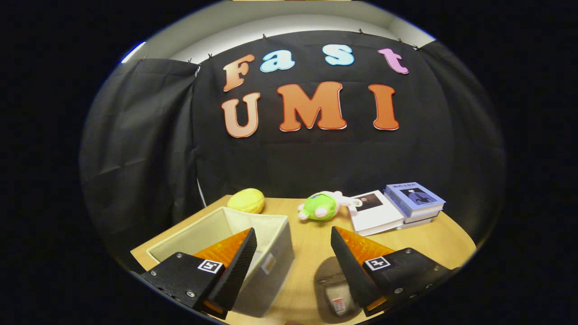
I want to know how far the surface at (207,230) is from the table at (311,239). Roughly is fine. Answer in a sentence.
The direct distance between the surface at (207,230) and the table at (311,239) works out to 30 centimetres.

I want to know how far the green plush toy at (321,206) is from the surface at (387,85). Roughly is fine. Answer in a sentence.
The direct distance between the green plush toy at (321,206) and the surface at (387,85) works out to 84 centimetres.

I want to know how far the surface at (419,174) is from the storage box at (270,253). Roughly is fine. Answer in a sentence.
The direct distance between the surface at (419,174) and the storage box at (270,253) works out to 93 centimetres.

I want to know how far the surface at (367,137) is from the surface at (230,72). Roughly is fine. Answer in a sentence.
The direct distance between the surface at (367,137) and the surface at (230,72) works out to 105 centimetres.

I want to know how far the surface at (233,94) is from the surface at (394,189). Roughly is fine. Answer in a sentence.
The direct distance between the surface at (233,94) and the surface at (394,189) works out to 109 centimetres.

